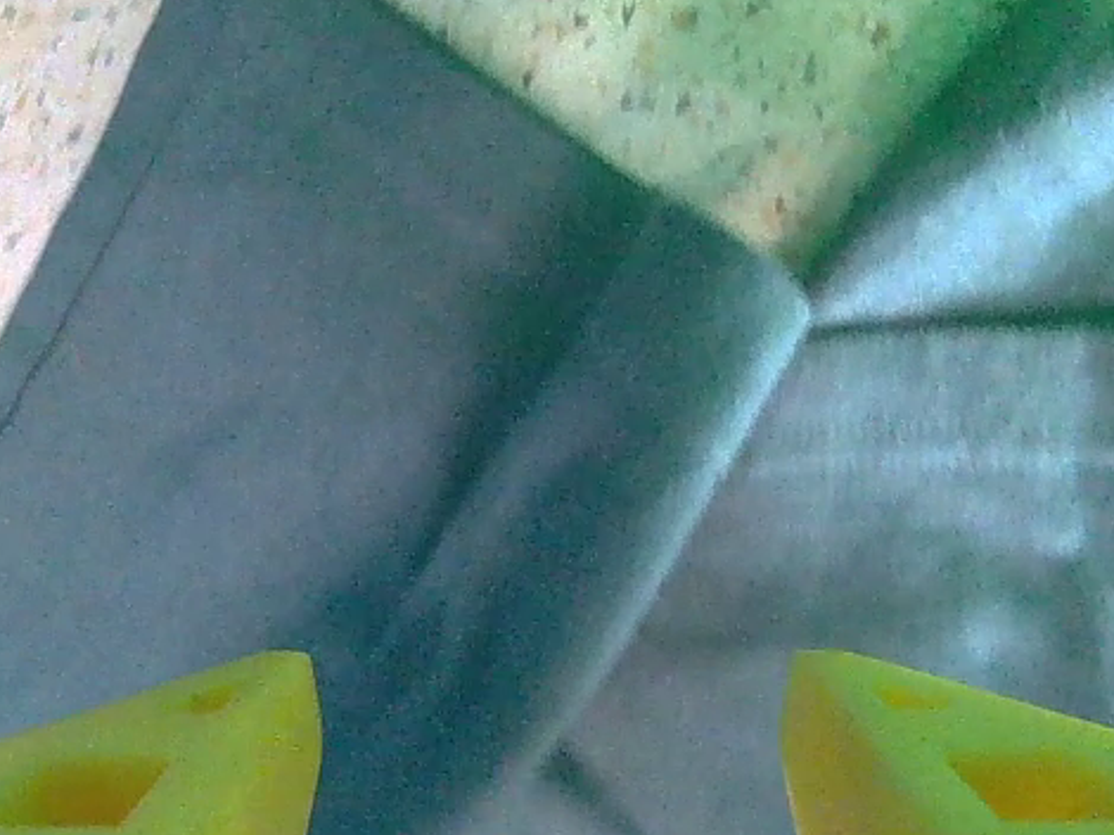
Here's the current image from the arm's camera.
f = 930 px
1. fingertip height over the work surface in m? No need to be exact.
0.07 m
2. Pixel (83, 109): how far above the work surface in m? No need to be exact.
0.00 m
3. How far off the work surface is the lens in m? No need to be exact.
0.15 m
